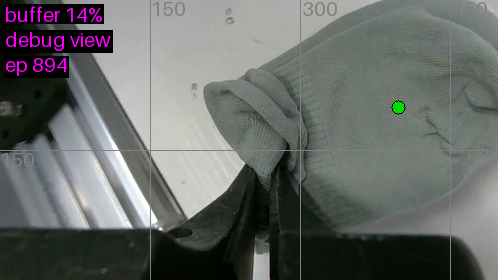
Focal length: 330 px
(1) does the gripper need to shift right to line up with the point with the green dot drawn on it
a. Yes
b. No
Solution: a
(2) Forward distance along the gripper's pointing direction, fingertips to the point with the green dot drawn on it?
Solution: 0.9 centimetres
